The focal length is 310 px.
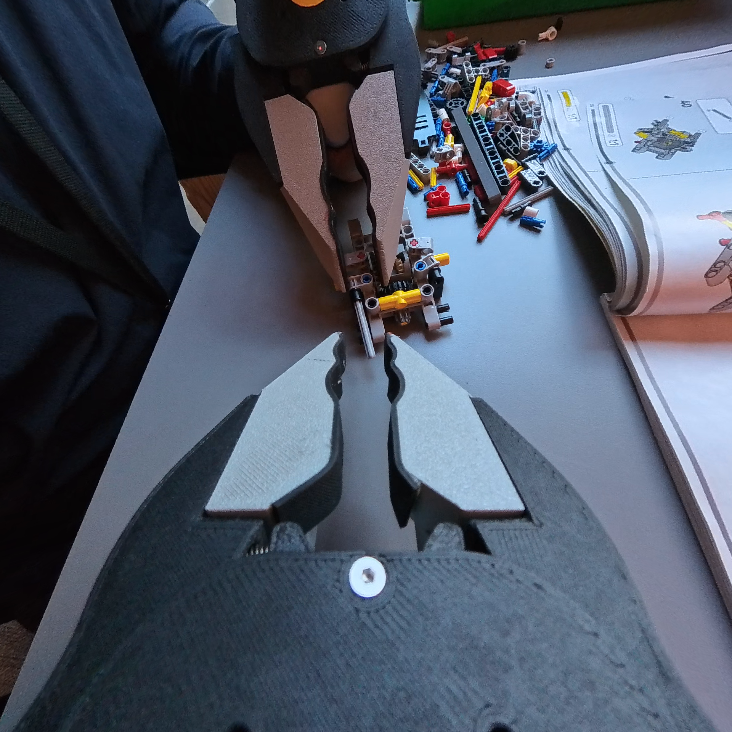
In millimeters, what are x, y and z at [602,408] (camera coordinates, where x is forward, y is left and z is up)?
(154, -118, -21)

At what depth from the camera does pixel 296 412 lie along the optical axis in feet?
0.291

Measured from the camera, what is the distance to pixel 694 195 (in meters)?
0.158

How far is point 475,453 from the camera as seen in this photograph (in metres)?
0.077

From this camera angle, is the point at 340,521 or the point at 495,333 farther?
the point at 495,333

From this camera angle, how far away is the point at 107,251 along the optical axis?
19.7 cm

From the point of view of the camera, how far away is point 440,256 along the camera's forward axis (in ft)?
0.622

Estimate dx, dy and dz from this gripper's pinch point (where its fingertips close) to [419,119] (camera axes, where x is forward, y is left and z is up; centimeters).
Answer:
(11.0, -4.6, 19.6)

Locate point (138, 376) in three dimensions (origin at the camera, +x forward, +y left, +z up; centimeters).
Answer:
(22.4, 16.6, -0.7)

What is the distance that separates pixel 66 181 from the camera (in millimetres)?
170

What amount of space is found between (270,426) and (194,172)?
0.386 metres

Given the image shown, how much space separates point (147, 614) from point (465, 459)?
0.066 m

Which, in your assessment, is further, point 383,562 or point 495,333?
point 495,333

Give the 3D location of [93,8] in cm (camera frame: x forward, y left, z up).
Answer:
(20.2, 17.9, 23.5)

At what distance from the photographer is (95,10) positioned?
0.204 meters

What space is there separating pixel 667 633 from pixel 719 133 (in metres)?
0.307

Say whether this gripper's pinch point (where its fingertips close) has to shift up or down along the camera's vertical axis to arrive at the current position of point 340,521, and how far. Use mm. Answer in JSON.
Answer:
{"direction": "down", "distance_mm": 89}

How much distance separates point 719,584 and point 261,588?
175 millimetres

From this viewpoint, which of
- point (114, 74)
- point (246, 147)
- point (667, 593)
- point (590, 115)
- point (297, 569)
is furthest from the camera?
point (246, 147)

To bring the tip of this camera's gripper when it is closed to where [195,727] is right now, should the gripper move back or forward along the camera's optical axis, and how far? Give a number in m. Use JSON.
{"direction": "back", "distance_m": 0.116}

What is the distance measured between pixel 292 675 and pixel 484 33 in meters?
0.522

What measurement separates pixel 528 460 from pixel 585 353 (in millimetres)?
125

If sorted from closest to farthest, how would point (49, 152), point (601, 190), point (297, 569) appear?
1. point (297, 569)
2. point (49, 152)
3. point (601, 190)

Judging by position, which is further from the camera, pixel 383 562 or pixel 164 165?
pixel 164 165

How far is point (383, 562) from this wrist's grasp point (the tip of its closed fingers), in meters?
0.112

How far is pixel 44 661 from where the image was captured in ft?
0.462

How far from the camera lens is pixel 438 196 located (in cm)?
22.6
